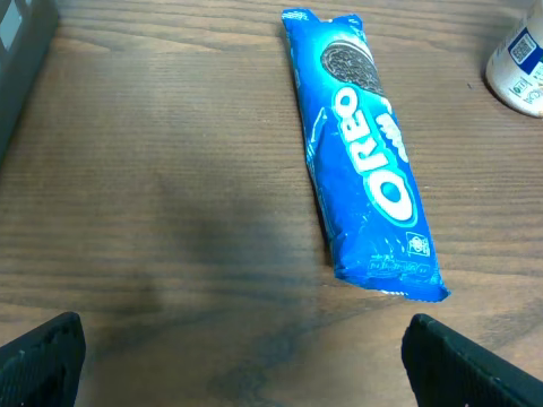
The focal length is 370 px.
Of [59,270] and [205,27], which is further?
[205,27]

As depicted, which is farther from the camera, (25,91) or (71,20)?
(71,20)

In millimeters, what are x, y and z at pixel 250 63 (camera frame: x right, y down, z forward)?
(-15, -98, 257)

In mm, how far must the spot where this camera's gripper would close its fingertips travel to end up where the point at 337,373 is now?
97

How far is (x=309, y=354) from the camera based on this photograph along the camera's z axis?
0.568ft

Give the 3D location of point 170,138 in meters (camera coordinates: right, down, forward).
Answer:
(-0.061, -0.039, 0.218)

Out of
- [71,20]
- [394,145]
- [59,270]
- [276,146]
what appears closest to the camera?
[59,270]

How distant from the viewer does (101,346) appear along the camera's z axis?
0.160m

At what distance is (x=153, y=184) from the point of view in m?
0.202

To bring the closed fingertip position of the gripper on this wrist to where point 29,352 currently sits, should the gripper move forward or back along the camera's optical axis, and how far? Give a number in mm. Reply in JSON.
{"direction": "back", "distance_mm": 26}

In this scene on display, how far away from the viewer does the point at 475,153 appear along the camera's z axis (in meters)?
0.247

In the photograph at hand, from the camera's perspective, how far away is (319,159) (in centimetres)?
20.8

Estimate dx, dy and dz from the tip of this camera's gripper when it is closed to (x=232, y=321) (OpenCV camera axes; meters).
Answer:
(-0.010, 0.023, 0.080)

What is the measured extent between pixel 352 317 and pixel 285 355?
39 millimetres

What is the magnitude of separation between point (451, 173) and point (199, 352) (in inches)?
7.17

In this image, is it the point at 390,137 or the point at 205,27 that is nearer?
the point at 390,137

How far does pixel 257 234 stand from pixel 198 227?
0.104 ft

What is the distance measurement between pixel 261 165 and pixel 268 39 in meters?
0.113

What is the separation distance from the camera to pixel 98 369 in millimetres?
156

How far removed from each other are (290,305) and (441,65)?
0.219 meters

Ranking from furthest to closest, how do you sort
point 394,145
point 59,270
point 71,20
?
point 71,20
point 394,145
point 59,270

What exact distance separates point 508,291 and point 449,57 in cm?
18.0

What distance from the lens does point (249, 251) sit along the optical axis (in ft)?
0.630

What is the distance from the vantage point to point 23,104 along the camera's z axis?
21.3 centimetres

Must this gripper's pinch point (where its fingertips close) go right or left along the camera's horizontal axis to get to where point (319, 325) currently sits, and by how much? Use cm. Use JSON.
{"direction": "right", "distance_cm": 3.2}

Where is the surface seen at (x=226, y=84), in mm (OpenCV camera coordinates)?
(-30, -80, 245)

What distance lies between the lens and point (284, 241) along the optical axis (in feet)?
0.649
